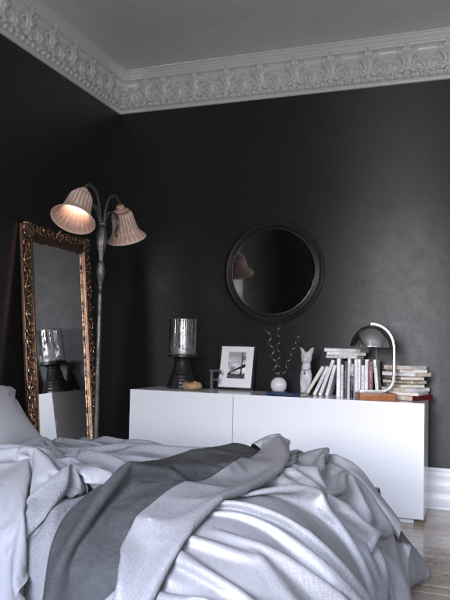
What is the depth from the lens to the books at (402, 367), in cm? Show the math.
Opposite edges: (383, 367), (427, 368)
Physical span parallel to the image plane ≈ 34.7 cm
Span in pixels = √((427 − 383)² + (368 − 367)²) = 44 px
Focal length ≈ 690 px
Distance = focal length × physical span / span in pixels = 690 × 34.7 / 44 = 544.2 cm
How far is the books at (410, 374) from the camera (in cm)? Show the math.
Opposite edges: (382, 373), (431, 374)
Physical span parallel to the image plane ≈ 39.1 cm
Span in pixels = √((431 − 382)² + (374 − 373)²) = 49 px
Distance = focal length × physical span / span in pixels = 690 × 39.1 / 49 = 550.6 cm
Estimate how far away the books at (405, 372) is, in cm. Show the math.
Opposite edges: (382, 373), (427, 371)
Physical span parallel to the image plane ≈ 35.8 cm
Span in pixels = √((427 − 382)² + (373 − 371)²) = 45 px
Distance = focal length × physical span / span in pixels = 690 × 35.8 / 45 = 548.9 cm
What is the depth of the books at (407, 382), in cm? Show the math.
Opposite edges: (382, 381), (427, 382)
Physical span parallel to the image plane ≈ 35.2 cm
Span in pixels = √((427 − 382)² + (382 − 381)²) = 45 px
Distance = focal length × physical span / span in pixels = 690 × 35.2 / 45 = 539.7 cm
